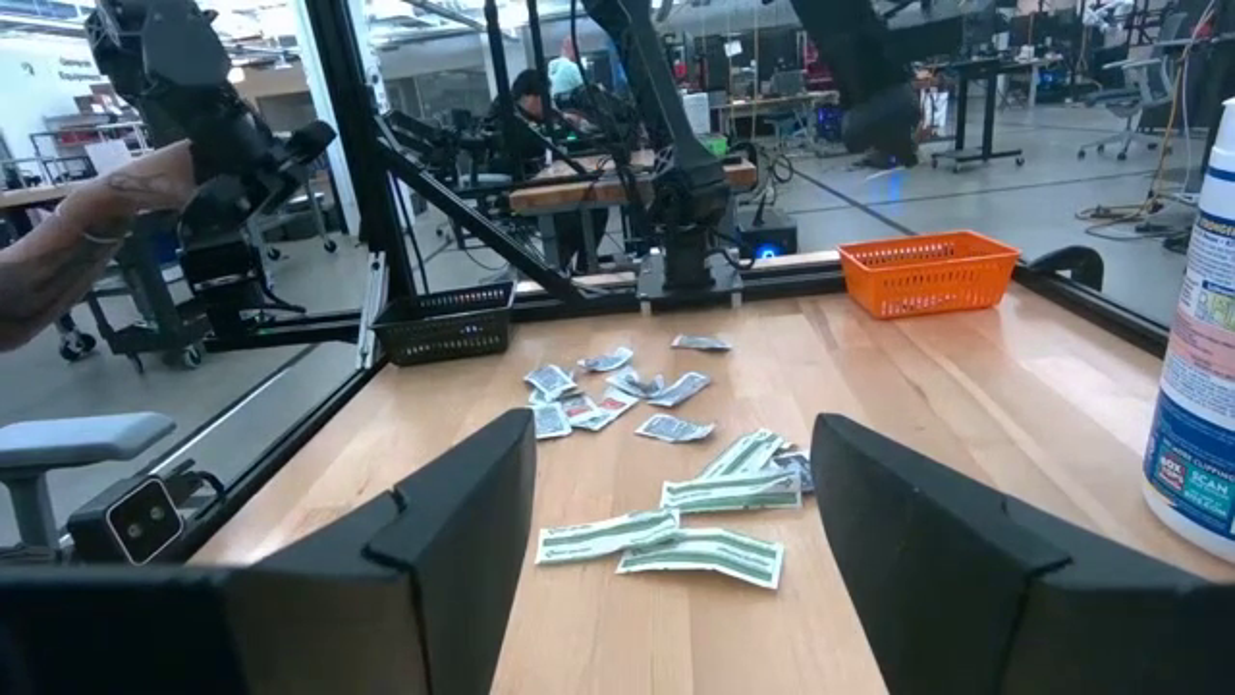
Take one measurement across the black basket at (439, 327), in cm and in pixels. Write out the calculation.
True size ~ 14.0 cm
Edges: (378, 335), (508, 316)
Size in pixels = sqrt((508 - 378)**2 + (335 - 316)**2) = 131 px
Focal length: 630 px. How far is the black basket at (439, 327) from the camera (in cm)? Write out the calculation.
Depth = focal length * true size / size in pixels = 630 * 14.0 / 131 = 67.3 cm
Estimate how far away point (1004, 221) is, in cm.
301.9
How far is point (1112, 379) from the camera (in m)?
0.47
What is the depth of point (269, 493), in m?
0.47
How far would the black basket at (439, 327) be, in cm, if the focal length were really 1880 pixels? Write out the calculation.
Depth = focal length * true size / size in pixels = 1880 * 14.0 / 131 = 200.9 cm
